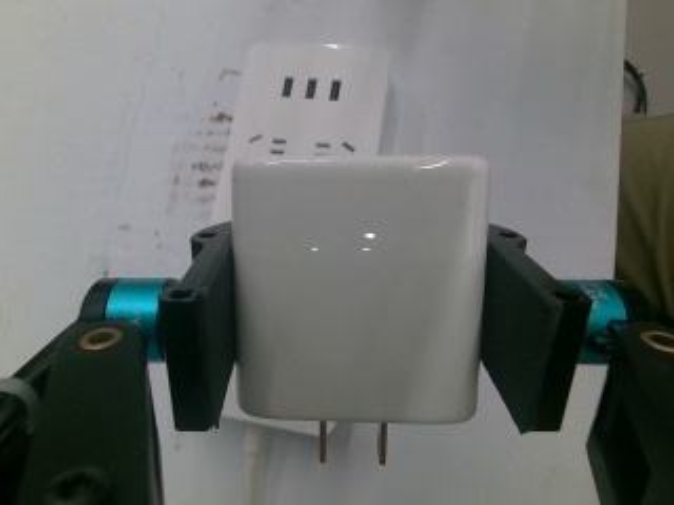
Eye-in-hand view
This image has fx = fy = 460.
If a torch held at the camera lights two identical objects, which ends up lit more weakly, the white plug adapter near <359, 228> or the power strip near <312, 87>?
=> the power strip
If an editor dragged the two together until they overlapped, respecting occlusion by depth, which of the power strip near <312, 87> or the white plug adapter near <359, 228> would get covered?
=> the power strip
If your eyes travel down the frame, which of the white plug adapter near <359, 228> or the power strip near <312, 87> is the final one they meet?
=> the white plug adapter
